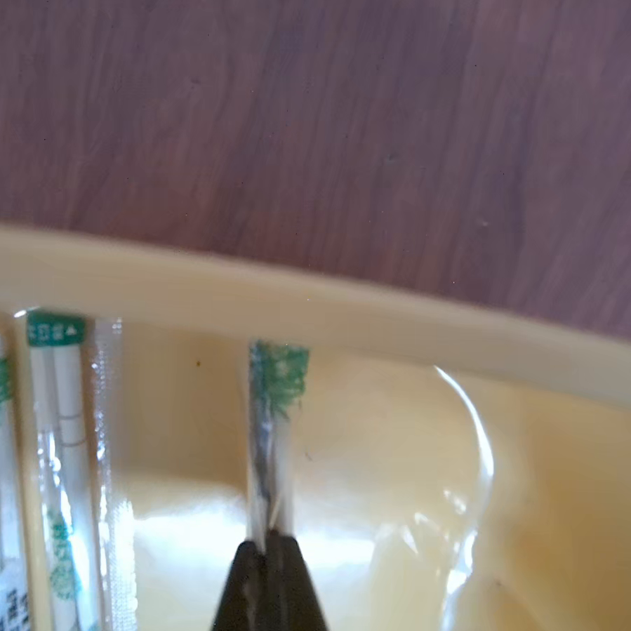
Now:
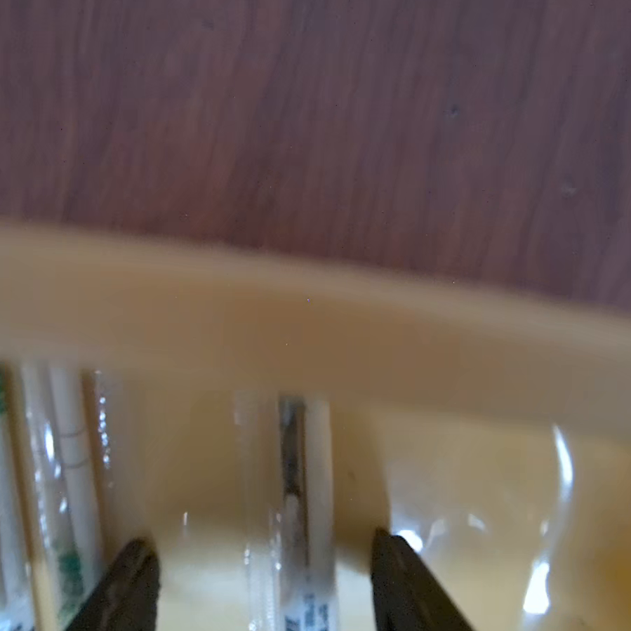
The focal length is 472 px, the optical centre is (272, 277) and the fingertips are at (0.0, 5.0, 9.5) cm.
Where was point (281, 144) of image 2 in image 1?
[253, 179]
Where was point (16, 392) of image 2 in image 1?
[22, 380]
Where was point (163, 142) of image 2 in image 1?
[155, 173]
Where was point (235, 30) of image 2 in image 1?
[218, 87]
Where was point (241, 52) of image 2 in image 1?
[222, 104]
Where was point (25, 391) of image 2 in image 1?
[32, 378]
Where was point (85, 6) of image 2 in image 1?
[96, 63]
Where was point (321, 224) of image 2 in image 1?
[285, 245]
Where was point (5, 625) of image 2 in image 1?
[2, 589]
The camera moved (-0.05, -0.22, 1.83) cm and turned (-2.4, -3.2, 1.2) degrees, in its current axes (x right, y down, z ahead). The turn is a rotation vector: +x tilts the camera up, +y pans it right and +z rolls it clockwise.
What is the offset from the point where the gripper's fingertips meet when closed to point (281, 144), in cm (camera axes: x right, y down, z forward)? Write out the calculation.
In image 1: (253, 179)
Lens distortion: small
With the camera's turn undone = (253, 179) rotated by (2.4, 3.2, -1.2) degrees = (277, 158)
Parallax in y = 158 - 144 = 14 px
Pixels from centre = 158 - 277 = -119 px
Depth = (focal length * move down - pixels from centre * move ahead) / parallax = (472 * (-0.22) - (-119) * 1.83) / 14 = (-103.84 - (-217.77)) / 14 = 113.93 / 14 = 8.1 cm
Right of the camera = (x - centre x) * depth / focal length = (281 - 272) * 8.1 / 472 = 0.2 cm
Down from the camera = (y - centre y) * depth / focal length = (144 - 277) * 8.1 / 472 = -2.3 cm
From the fingertips = (right, down, depth) - fingertips = (0.2, -2.3, 8.1) - (0.0, 5.0, 9.5) = (0.2, -7.3, -1.4) cm
Between the fingers? no
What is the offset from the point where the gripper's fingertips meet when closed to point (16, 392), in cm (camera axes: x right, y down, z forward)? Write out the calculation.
In image 1: (22, 380)
Lens distortion: small
With the camera's turn undone = (22, 380) rotated by (2.4, 3.2, -1.2) degrees = (59, 362)
Parallax in x = 59 - 16 = 43 px
Pixels from centre = 59 - 272 = -213 px
Depth = (focal length * move right - pixels from centre * move ahead) / parallax = (472 * (-0.05) - (-213) * 1.83) / 43 = (-23.6 - (-389.79)) / 43 = 366.19 / 43 = 8.5 cm
Right of the camera: about -4.6 cm
Down from the camera: about 1.9 cm
From the fingertips = (right, down, depth) - fingertips = (-4.6, 1.9, 8.5) - (0.0, 5.0, 9.5) = (-4.6, -3.1, -1.0) cm
Between the fingers? no
